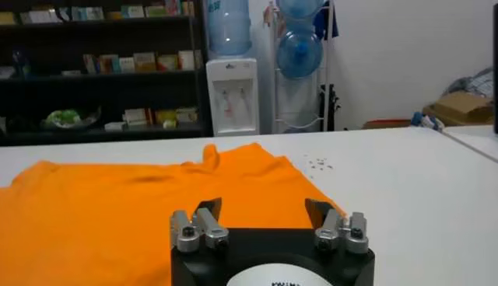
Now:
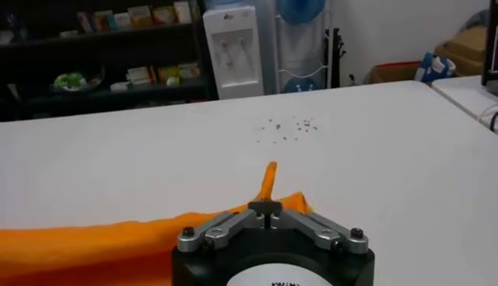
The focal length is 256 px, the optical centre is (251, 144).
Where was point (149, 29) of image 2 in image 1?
[151, 73]
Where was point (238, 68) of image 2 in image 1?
[236, 115]
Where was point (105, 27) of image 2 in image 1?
[108, 69]
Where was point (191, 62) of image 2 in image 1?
[190, 107]
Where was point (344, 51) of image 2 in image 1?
[338, 106]
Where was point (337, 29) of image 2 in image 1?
[332, 85]
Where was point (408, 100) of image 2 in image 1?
[422, 144]
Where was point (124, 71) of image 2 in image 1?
[121, 111]
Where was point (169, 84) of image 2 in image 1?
[165, 126]
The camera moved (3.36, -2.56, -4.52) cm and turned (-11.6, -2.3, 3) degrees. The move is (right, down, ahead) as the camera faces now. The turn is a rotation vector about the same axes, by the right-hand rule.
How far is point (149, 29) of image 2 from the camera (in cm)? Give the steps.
Match in image 1: (151, 73)
Lens distortion: small
Corrected for the turn = (151, 73) rotated by (11.6, 2.3, -3) degrees = (150, 20)
Disparity in y = 20 − 29 = -9 px, too small to triangulate
Depth ≈ 154.0 cm
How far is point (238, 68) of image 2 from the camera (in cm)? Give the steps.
Match in image 1: (236, 115)
Lens distortion: small
Corrected for the turn = (236, 115) rotated by (11.6, 2.3, -3) degrees = (243, 61)
Disparity in y = 61 − 68 = -7 px, too small to triangulate
Depth ≈ 158.4 cm
